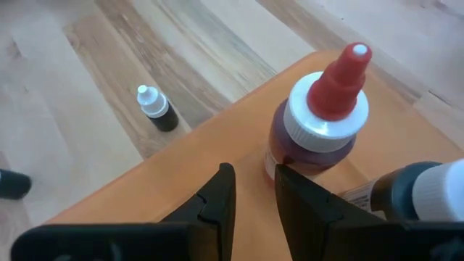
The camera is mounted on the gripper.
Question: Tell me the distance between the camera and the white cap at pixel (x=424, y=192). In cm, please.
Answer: 7.6 cm

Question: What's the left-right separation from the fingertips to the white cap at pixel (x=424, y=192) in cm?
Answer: 5.2 cm to the right

